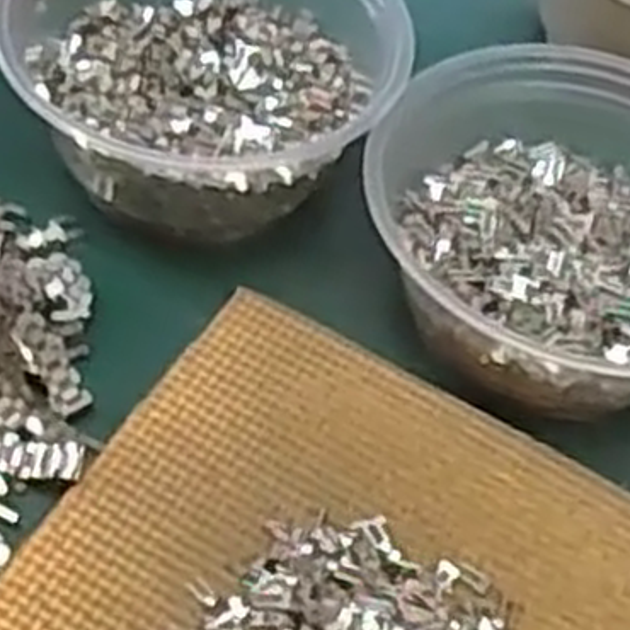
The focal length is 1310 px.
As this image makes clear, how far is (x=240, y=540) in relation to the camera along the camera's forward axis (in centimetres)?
37.3

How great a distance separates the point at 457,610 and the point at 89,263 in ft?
0.555

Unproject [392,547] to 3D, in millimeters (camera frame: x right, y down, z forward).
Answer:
(22, 66, 375)

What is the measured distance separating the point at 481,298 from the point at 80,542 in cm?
14.0

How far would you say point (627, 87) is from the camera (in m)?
0.433

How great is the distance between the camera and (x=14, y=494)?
380 mm

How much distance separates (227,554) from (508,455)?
9.4 centimetres

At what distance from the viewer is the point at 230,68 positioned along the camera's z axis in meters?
0.477

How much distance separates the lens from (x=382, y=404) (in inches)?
16.15

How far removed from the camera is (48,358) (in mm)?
402

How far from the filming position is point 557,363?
39.6 centimetres

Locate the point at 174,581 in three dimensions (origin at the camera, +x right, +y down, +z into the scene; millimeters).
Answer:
(-39, 74, 364)

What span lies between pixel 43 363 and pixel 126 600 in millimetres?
81

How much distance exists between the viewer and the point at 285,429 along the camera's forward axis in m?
0.400

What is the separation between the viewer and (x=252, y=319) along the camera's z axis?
1.392 feet

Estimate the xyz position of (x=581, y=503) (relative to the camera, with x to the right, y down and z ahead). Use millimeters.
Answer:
(80, 56, 397)

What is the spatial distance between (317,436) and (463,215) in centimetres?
8.9
